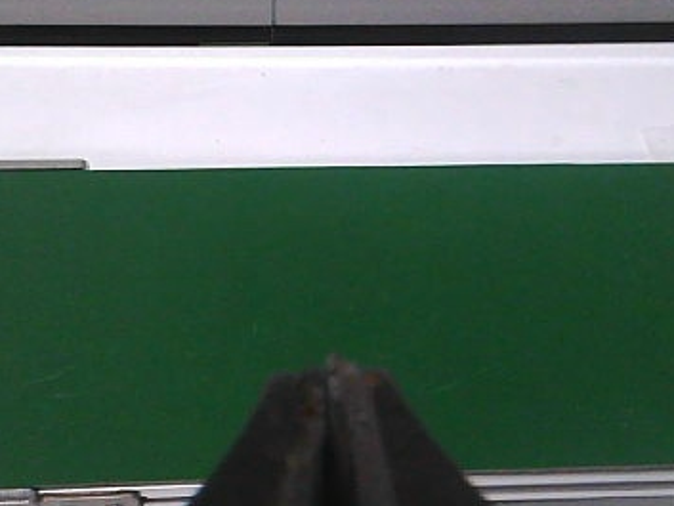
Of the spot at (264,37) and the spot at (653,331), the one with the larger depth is the spot at (264,37).
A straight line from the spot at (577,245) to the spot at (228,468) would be 330mm long.
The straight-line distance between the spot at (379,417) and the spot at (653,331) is 299mm.
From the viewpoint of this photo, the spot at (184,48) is 568mm away.
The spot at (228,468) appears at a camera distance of 90mm.
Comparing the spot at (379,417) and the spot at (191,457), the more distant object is the spot at (191,457).
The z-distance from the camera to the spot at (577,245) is 400mm.
